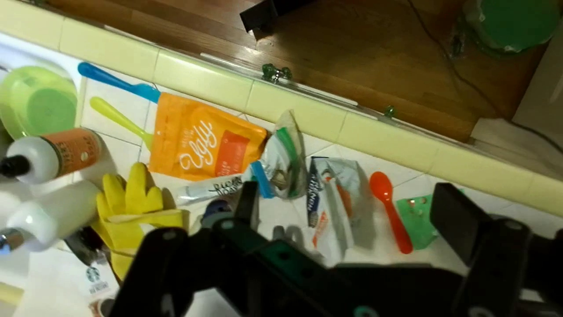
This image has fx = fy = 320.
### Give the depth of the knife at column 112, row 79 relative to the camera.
Approx. 52.5 cm

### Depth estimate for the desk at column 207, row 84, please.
Approx. 49.6 cm

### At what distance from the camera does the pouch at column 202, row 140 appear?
Approx. 49.2 cm

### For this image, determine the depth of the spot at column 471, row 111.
Approx. 134.2 cm

